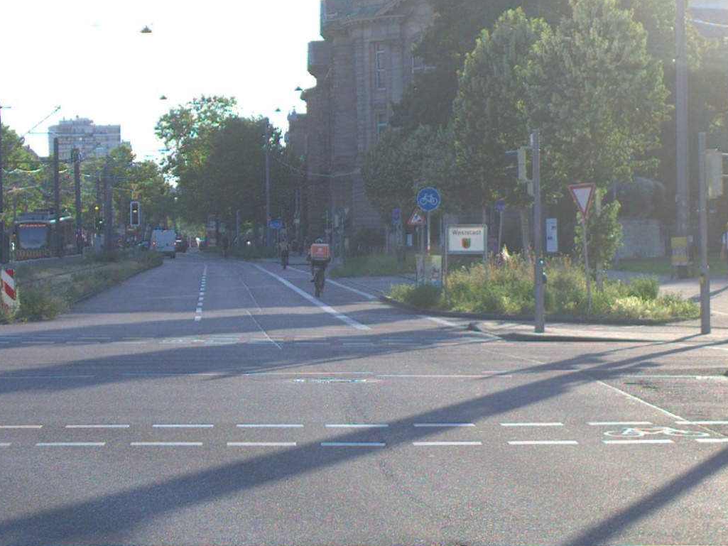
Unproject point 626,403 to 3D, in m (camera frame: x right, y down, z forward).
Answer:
(2.40, 1.19, 22.46)

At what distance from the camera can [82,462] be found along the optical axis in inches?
657

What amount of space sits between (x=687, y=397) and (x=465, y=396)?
6.97 feet

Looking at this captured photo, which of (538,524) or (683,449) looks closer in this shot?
(538,524)

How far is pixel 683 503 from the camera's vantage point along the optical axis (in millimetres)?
14326

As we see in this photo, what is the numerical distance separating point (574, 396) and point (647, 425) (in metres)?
3.83

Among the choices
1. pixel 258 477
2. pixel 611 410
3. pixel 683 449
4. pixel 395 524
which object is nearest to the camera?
pixel 395 524

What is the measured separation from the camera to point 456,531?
13.0 meters

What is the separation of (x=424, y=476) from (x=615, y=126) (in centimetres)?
4061

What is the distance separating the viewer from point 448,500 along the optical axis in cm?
1445

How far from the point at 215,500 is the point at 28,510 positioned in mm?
1233

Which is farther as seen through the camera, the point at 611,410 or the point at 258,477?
the point at 611,410

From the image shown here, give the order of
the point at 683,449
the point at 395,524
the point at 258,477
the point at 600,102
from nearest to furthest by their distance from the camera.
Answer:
the point at 395,524 → the point at 258,477 → the point at 683,449 → the point at 600,102

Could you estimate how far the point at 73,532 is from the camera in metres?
12.8

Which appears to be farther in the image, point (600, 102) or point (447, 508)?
point (600, 102)

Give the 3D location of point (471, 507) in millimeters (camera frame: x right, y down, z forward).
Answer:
(619, 1337, 14001)

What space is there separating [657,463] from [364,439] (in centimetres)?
288

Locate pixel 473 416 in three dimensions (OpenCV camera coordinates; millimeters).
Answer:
(942, 1231, 21052)

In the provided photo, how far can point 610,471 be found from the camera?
16.2 m

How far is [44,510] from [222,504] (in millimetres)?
1070

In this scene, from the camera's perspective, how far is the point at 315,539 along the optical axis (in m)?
12.5

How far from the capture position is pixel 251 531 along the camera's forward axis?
12825mm

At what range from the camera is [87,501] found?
14.2 m
